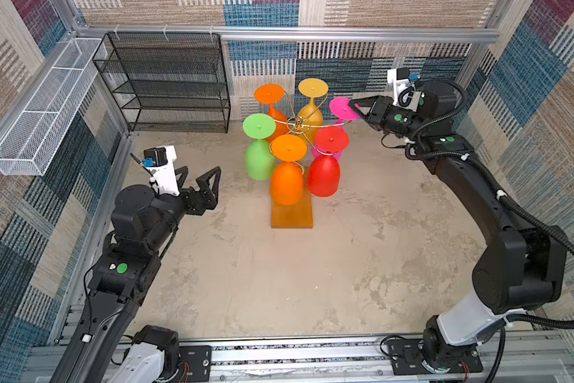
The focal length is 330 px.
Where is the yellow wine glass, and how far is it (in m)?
(311, 120), 0.899 m
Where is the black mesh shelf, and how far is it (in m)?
(160, 82), 1.126 m
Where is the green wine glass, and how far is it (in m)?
(259, 127), 0.752 m
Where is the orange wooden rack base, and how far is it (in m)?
(300, 215), 0.970 m
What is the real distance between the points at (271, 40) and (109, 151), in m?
0.679
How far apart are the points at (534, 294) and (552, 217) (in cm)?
44.1
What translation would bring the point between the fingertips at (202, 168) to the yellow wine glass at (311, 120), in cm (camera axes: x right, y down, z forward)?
25.5, -12.3, 19.9
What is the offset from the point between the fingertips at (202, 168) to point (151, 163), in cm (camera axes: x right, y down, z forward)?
-6.2, -1.4, -12.6
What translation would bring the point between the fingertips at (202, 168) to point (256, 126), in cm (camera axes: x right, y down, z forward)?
11.1, -9.4, 5.4
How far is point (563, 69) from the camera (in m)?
0.750
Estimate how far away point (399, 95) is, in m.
0.728
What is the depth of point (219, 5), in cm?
92.5
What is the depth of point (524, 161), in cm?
87.6
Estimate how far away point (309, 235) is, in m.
0.949
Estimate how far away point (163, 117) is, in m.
1.248
